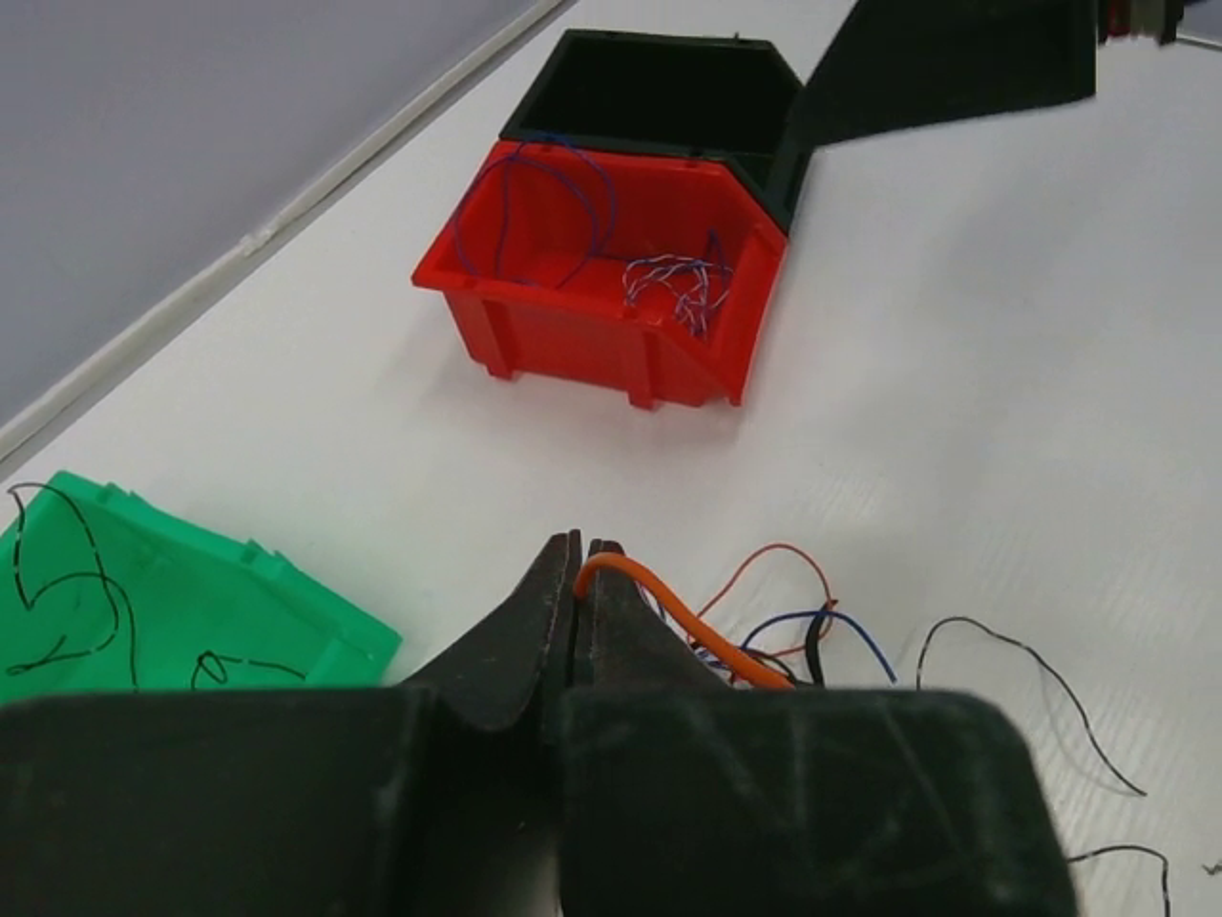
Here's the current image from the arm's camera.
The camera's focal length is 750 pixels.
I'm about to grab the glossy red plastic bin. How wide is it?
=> 5.1 in.
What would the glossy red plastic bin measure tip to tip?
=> 7.2 in.
